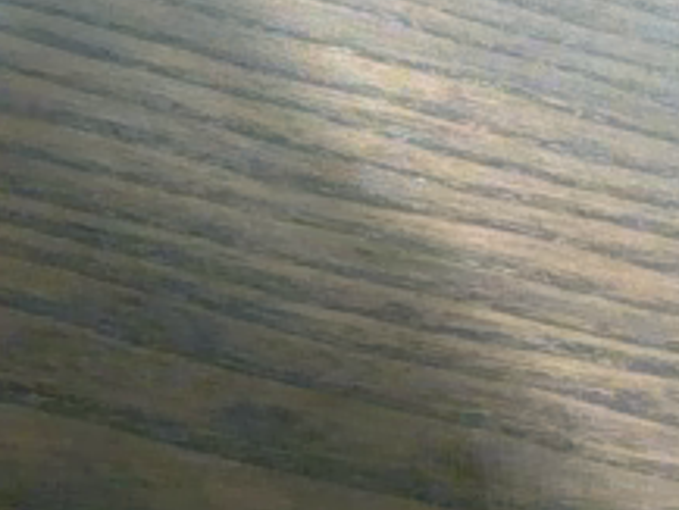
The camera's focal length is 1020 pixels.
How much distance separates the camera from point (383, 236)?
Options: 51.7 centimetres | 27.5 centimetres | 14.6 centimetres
14.6 centimetres
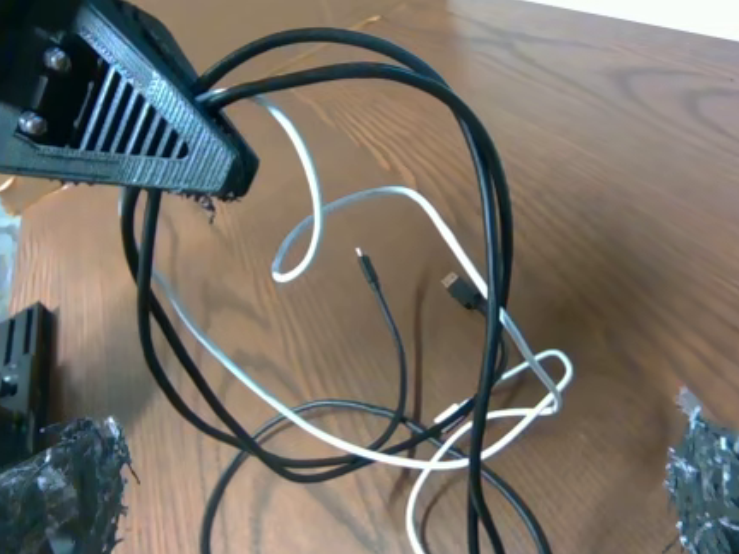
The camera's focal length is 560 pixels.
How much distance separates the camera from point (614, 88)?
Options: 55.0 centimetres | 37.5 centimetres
55.0 centimetres
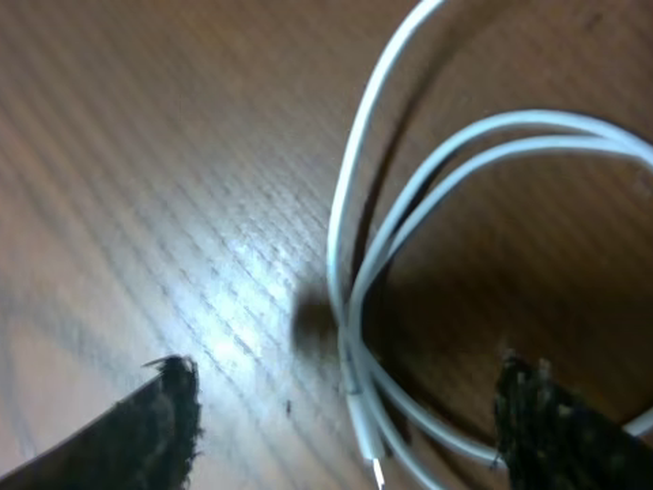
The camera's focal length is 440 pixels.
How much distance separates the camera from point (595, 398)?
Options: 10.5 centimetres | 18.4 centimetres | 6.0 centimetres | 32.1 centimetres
10.5 centimetres
